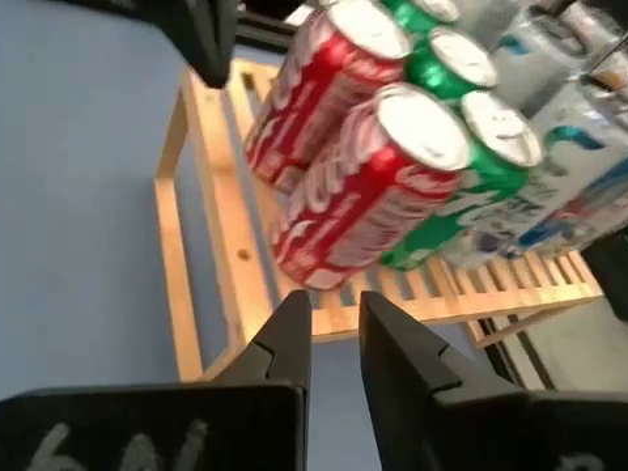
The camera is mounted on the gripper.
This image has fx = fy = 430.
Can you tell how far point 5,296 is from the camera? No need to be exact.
33 cm.
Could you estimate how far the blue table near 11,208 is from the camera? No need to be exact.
37 cm.
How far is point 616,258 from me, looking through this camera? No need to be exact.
245 cm.
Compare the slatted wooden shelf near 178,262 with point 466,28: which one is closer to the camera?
Point 466,28.
